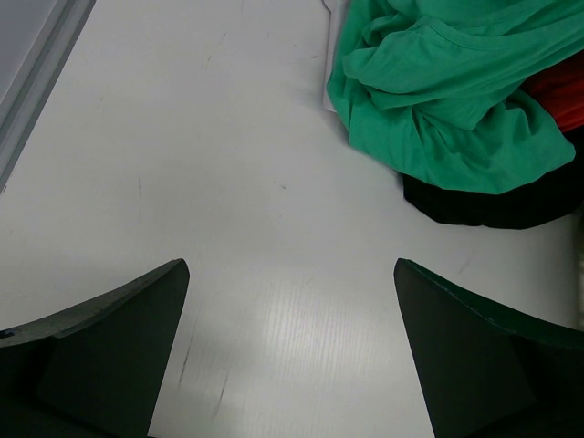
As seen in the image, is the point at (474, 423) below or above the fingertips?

below

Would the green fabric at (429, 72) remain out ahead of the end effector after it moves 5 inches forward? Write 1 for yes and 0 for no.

1

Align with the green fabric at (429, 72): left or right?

right

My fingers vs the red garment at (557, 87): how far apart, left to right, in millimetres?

right: 271

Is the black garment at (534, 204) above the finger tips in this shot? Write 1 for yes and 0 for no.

1

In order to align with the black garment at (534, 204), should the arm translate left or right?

right

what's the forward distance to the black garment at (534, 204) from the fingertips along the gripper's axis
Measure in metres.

0.215

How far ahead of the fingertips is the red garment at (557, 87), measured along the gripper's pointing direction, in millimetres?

257

